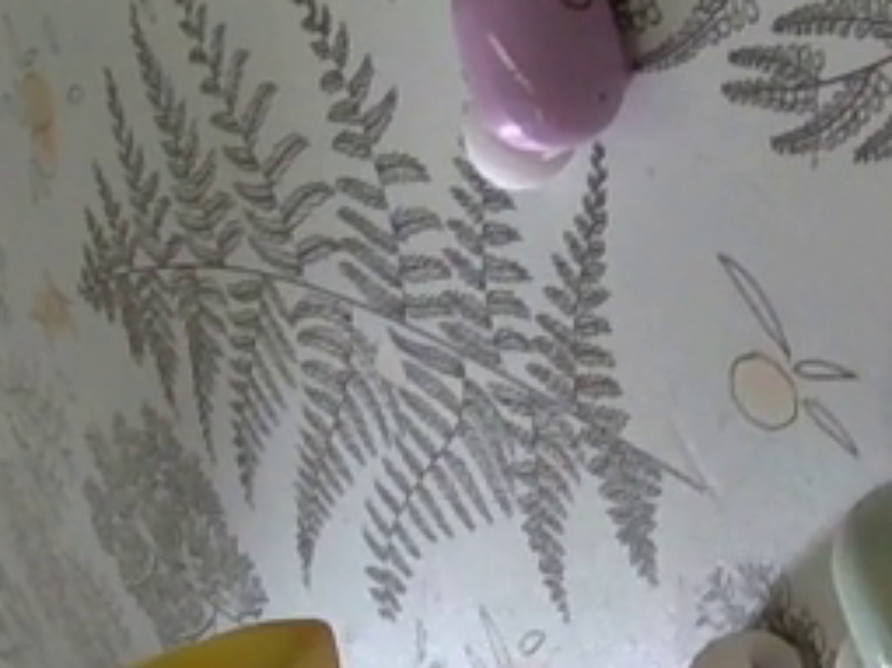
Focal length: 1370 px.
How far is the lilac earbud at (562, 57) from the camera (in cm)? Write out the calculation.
Physical span ≈ 1.6 cm
Opposite edges: (464, 69), (624, 50)
Apparent span = √((624 - 464)² + (69 - 50)²) = 161 px
Depth = focal length × physical span / apparent span = 1370 × 1.6 / 161 = 13.6 cm
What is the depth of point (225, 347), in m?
0.221
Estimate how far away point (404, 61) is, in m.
0.167
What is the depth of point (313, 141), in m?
0.186
